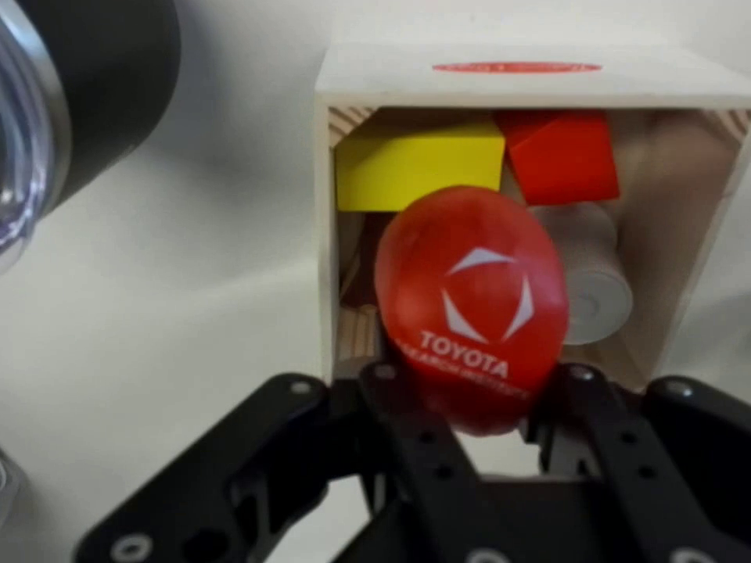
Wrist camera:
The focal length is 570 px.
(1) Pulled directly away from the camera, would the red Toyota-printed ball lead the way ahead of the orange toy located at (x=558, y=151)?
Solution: no
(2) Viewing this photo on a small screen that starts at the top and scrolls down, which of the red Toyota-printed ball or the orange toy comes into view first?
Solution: the orange toy
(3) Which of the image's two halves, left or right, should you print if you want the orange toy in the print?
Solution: right
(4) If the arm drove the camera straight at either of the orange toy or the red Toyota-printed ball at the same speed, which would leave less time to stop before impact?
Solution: the red Toyota-printed ball
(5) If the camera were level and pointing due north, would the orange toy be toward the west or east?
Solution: east
